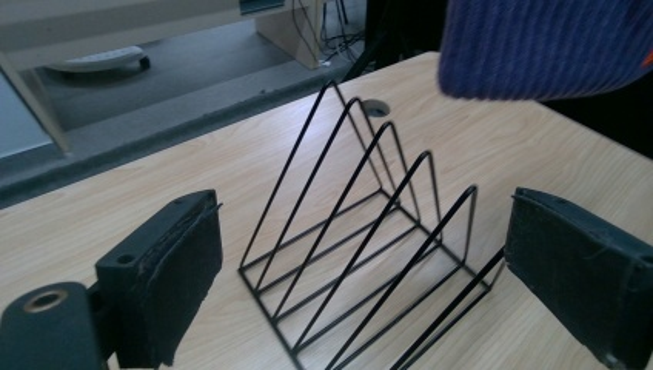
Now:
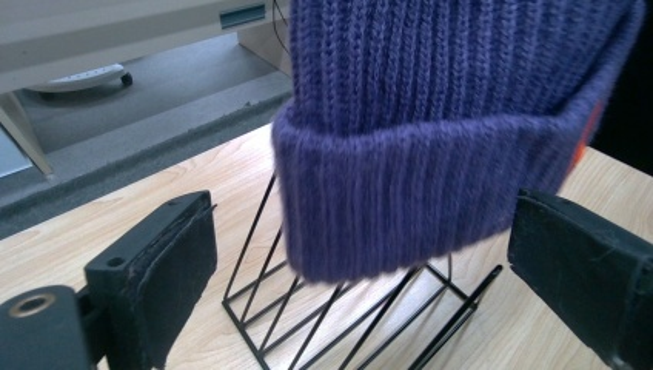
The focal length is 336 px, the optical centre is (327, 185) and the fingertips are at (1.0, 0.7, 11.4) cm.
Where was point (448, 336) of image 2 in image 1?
[459, 315]
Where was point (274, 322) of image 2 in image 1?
[288, 292]
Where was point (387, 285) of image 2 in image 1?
[400, 264]
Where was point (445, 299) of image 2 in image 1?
[459, 280]
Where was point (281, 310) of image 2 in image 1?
[294, 281]
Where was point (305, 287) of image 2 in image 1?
[319, 261]
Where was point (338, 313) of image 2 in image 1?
[350, 287]
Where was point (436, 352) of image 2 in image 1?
[449, 328]
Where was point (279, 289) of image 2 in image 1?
[294, 260]
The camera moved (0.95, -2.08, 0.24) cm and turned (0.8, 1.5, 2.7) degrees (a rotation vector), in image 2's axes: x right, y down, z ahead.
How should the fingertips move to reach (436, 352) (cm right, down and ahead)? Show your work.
In image 1: (449, 328)
Lens distortion: small
Corrected for the turn = (449, 328) rotated by (-0.8, -1.5, -2.7) degrees = (446, 327)
Shift in y = 327 - 352 = -25 px
Pixels from centre = 327 - 185 = 142 px
Depth = (focal length * move down - pixels from centre * move ahead) / shift = (336 * (-2.08) - 142 * 0.24) / (-25) = (-698.88 - 34.08) / (-25) = -732.96 / (-25) = 29.3 cm
Right of the camera ≈ 9.7 cm
Down from the camera ≈ 14.7 cm
From the fingertips = (right, down, depth) - fingertips = (9.7, 14.7, 29.3) - (1.0, 0.7, 11.4) = (8.7, 14.0, 17.9) cm
If I closed now, would that point be between the fingertips? no
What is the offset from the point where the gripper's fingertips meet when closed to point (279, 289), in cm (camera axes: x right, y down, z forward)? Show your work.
In image 1: (294, 260)
Lens distortion: small
Corrected for the turn = (294, 260) rotated by (-0.8, -1.5, -2.7) degrees = (289, 267)
Shift in y = 267 - 289 = -22 px
Pixels from centre = 267 - 185 = 82 px
Depth = (focal length * move down - pixels from centre * move ahead) / shift = (336 * (-2.08) - 82 * 0.24) / (-22) = (-698.88 - 19.68) / (-22) = -718.56 / (-22) = 32.7 cm
Right of the camera = (x - centre x) * depth / focal length = (279 - 327) * 32.7 / 336 = -4.7 cm
Down from the camera = (y - centre y) * depth / focal length = (289 - 185) * 32.7 / 336 = 10.1 cm
From the fingertips = (right, down, depth) - fingertips = (-4.7, 10.1, 32.7) - (1.0, 0.7, 11.4) = (-5.7, 9.4, 21.3) cm
If I closed now, would that point be between the fingertips? no
